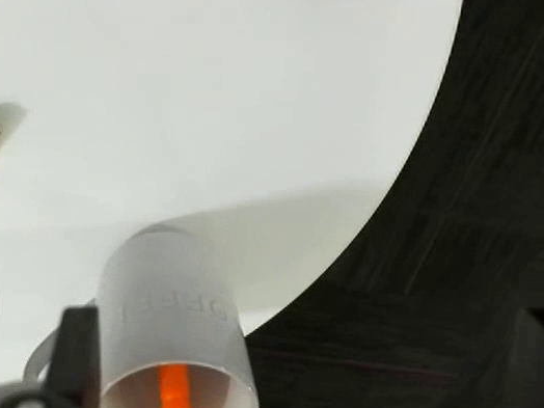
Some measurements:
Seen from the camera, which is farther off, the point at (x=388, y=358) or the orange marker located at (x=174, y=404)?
the point at (x=388, y=358)
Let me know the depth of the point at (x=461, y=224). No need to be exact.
148 centimetres
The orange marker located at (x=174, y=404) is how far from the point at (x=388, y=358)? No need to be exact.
126 centimetres
